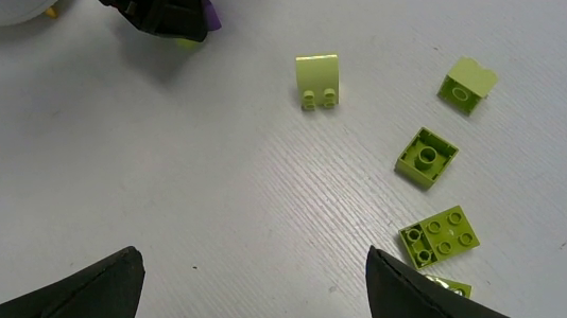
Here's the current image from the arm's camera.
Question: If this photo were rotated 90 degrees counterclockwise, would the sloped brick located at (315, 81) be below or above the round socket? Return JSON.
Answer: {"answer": "below"}

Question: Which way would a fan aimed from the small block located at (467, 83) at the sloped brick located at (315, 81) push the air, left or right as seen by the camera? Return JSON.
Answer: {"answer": "left"}

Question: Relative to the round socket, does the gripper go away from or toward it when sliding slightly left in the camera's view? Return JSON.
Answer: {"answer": "away from"}

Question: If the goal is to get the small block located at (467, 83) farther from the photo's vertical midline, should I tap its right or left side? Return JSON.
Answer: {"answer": "left"}

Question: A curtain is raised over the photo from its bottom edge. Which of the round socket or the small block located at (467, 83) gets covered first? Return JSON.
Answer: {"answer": "the round socket"}

